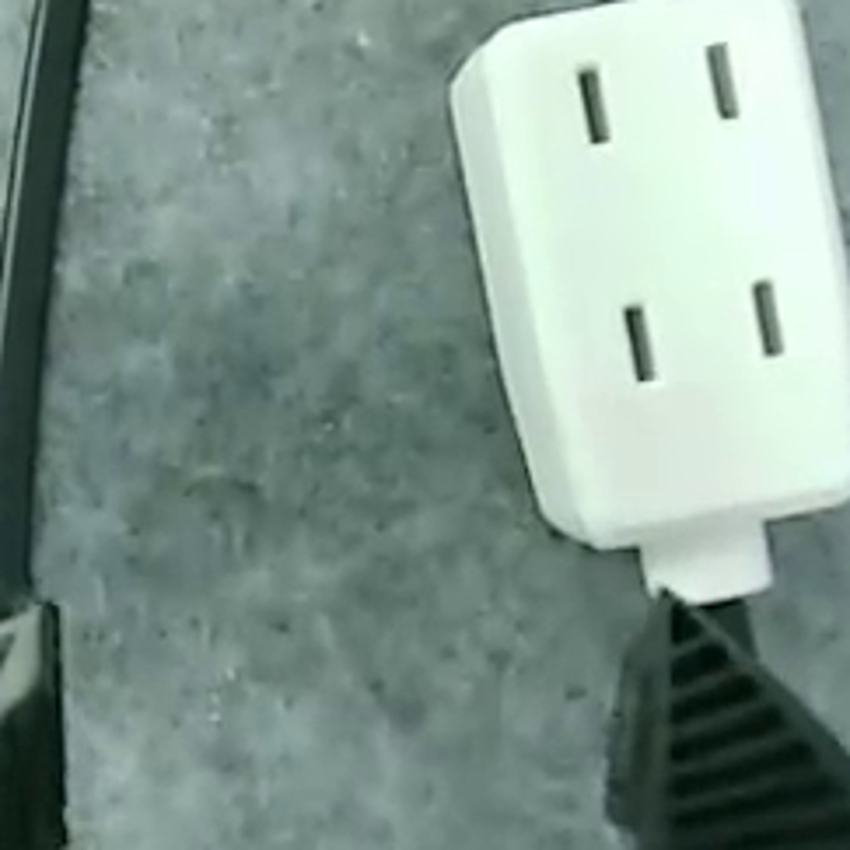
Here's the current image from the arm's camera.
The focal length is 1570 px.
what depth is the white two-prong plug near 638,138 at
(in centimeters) It's about 14.4 centimeters away.
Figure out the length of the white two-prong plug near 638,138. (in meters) around 0.057 meters
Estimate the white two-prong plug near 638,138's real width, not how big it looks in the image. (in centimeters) 3.2 centimeters wide.
